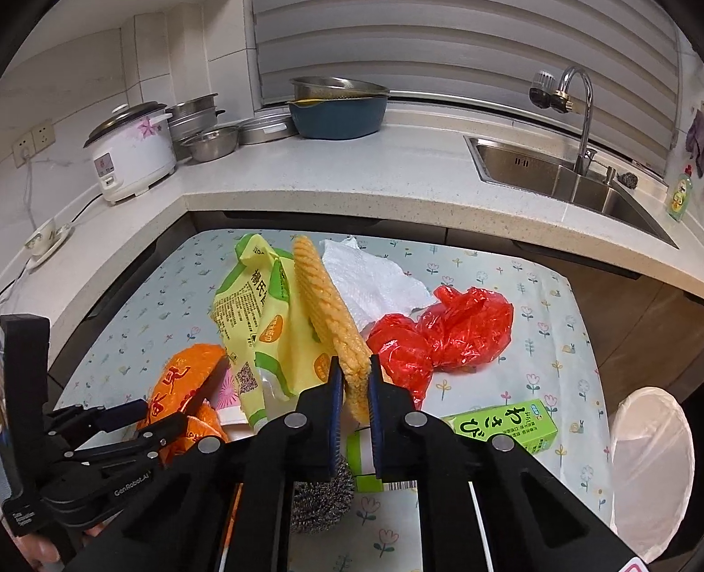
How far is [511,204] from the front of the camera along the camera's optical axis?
368mm

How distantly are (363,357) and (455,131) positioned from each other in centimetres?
88.1

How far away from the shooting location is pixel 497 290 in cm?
32.6

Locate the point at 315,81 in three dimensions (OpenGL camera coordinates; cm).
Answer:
(-10.7, 59.3, -65.6)

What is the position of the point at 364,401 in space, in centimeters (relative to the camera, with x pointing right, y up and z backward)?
(0.5, -5.0, -11.5)

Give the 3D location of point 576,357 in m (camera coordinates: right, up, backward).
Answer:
(0.254, -0.078, -0.236)

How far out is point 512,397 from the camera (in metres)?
0.218

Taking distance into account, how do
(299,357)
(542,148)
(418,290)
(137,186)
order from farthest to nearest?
1. (542,148)
2. (137,186)
3. (418,290)
4. (299,357)

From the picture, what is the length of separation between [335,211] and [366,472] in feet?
1.169

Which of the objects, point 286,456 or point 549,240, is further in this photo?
point 549,240

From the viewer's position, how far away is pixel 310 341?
0.517ft

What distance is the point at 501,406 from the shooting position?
7.63 inches

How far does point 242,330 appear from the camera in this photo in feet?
0.649

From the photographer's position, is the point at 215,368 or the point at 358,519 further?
the point at 215,368

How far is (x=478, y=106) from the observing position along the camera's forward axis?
0.713 meters

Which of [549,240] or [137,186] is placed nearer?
[549,240]

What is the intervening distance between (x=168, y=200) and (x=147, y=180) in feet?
0.590

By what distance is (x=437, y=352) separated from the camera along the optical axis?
0.736ft

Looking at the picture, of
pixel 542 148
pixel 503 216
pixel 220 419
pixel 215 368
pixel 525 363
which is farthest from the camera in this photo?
pixel 542 148

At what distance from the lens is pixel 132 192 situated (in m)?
0.521

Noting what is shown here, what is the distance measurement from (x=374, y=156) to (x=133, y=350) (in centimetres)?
54.1

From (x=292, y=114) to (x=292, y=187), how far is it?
0.384 metres

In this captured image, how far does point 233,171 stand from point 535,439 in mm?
657
